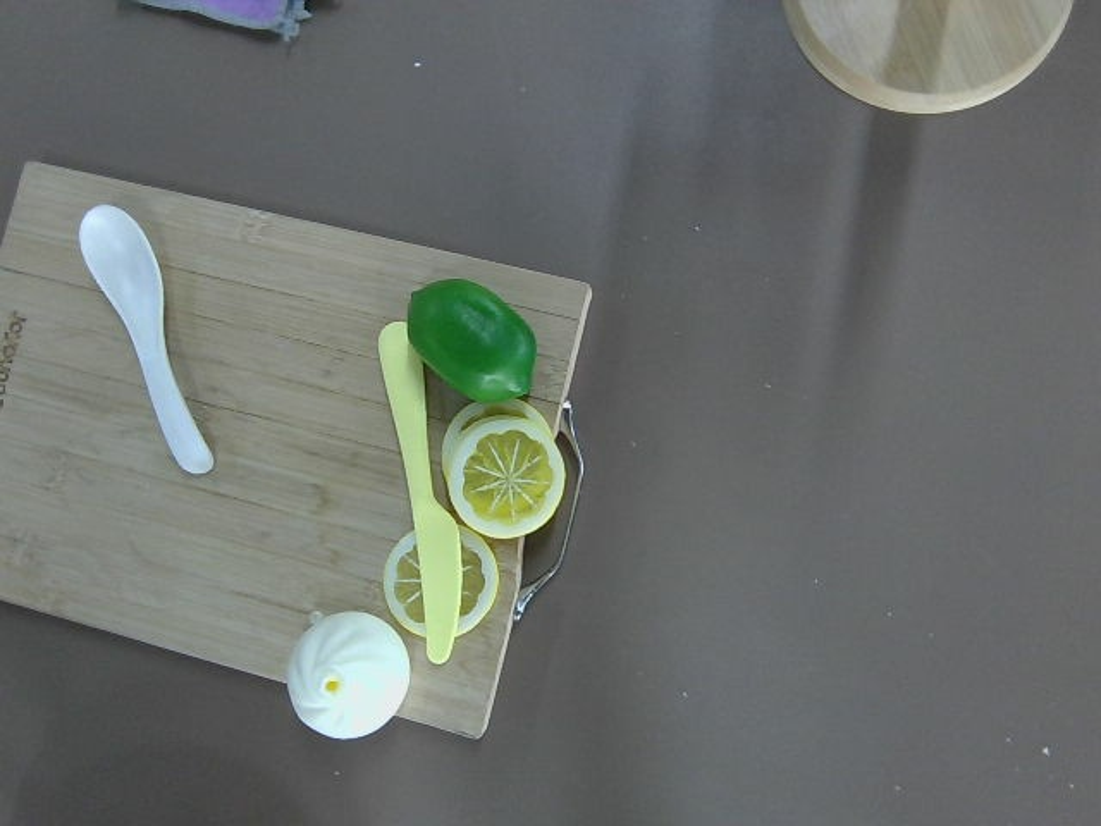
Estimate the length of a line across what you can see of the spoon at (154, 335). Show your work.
Actual span ≈ 14.8 cm
Edge pixels: (96, 206), (213, 465)
Span in pixels = √((213 − 96)² + (465 − 206)²) = 284 px
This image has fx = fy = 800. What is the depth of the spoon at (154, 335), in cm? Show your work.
Distance = focal length × actual span / span in pixels = 800 × 14.8 / 284 = 41.7 cm
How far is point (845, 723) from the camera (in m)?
0.396
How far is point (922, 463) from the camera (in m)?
0.403
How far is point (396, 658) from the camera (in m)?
0.388
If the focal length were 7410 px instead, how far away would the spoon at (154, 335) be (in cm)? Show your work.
Distance = focal length × actual span / span in pixels = 7410 × 14.8 / 284 = 386.2 cm
